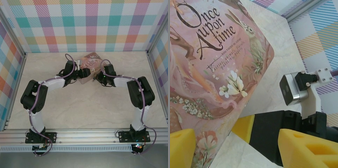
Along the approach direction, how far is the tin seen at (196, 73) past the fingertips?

~4.6 cm

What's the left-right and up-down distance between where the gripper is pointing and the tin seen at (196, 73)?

left 3.6 cm and up 2.8 cm

